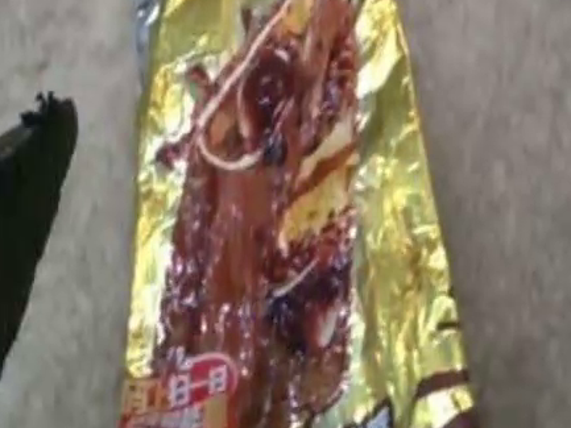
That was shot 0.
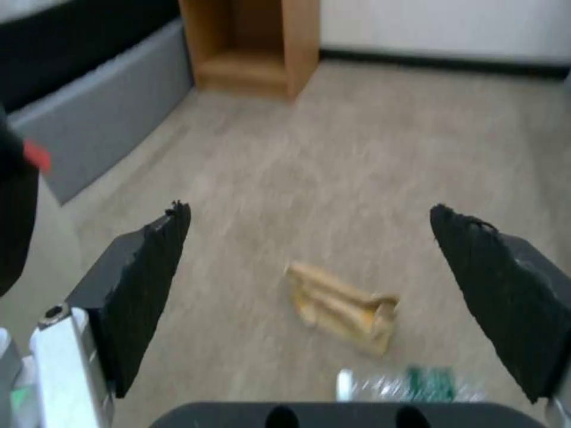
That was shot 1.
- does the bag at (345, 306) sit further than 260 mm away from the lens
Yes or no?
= yes
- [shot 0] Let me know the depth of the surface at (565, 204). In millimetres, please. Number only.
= 148
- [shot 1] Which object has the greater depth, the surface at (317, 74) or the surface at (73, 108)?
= surface at (317, 74)
